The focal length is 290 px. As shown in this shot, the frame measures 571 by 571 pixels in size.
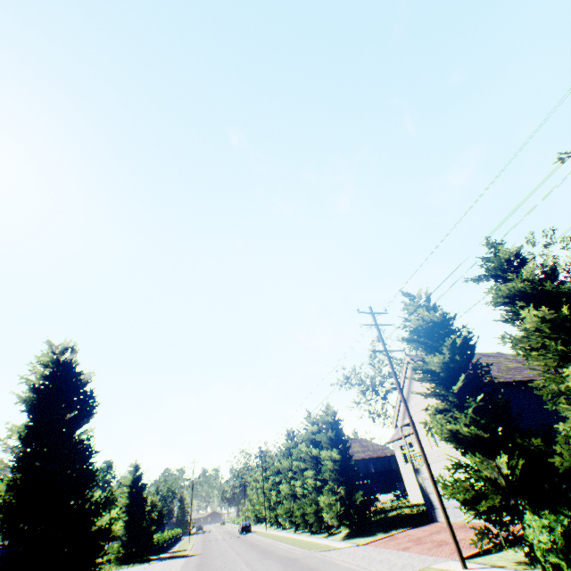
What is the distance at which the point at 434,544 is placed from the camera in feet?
51.6

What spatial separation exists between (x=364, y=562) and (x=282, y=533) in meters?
29.8

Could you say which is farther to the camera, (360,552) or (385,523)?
(385,523)

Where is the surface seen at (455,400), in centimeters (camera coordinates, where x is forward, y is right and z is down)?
(1389, 827, 558)

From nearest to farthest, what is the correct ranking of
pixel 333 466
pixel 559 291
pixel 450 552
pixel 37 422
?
pixel 559 291, pixel 450 552, pixel 37 422, pixel 333 466

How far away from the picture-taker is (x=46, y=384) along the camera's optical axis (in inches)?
770

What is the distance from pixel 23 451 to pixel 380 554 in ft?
70.3

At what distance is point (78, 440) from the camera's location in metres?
18.1

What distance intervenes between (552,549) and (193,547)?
45778mm

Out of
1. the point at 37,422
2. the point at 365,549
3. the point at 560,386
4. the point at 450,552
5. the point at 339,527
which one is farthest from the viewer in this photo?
the point at 339,527

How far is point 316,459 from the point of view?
31859mm

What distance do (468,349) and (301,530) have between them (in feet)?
127

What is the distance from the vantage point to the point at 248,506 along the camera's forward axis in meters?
71.8

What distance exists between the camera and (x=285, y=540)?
29000 millimetres

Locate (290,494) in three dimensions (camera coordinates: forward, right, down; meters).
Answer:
(38.78, 0.67, 28.42)

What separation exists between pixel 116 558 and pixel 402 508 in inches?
1225

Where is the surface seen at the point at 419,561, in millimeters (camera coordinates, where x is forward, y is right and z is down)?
(13109, 6166, 12679)

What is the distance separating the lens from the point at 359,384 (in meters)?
50.4

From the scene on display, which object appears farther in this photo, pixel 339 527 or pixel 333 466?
pixel 339 527

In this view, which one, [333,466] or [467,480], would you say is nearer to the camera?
[467,480]

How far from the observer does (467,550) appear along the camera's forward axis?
13.4 meters

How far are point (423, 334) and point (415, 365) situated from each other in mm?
1750

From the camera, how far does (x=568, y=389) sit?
934 centimetres
